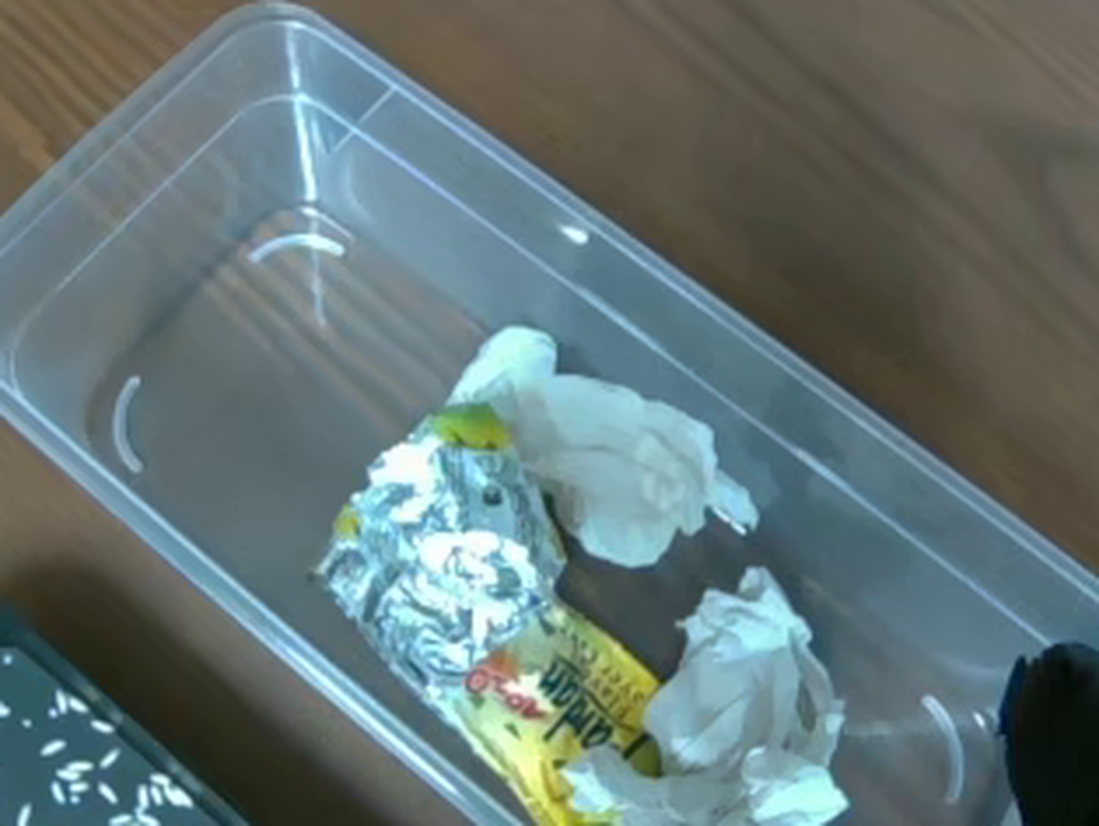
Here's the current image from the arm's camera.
How far should the jaws open to grab the crinkled foil wrapper @ (x=442, y=565)?
1: 0.276 metres
2: 0.135 metres
3: 0.066 metres
-> 3
how far away is the paper wad @ (x=747, y=715) from the camera in this shot
1: 0.505 metres
2: 0.802 metres
3: 1.275 metres
4: 0.317 metres
-> 4
